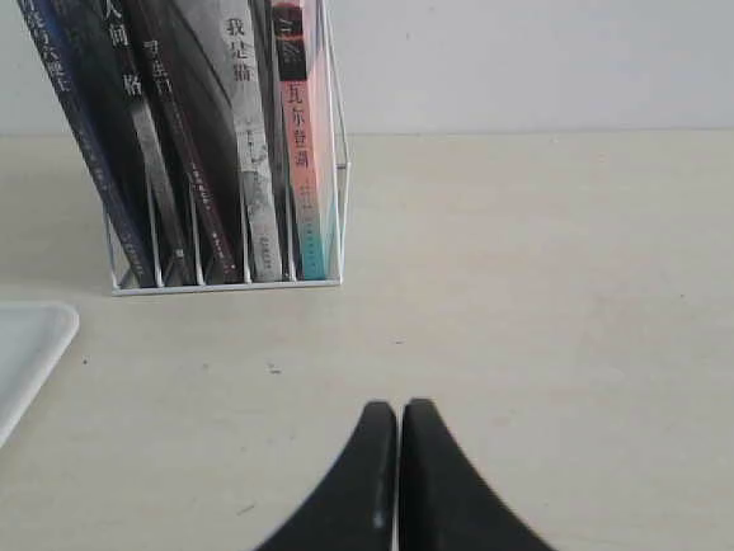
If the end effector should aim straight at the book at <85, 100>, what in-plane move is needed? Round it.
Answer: 0.19 meters left, 0.04 meters up
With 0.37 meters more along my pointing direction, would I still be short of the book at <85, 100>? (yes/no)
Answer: no
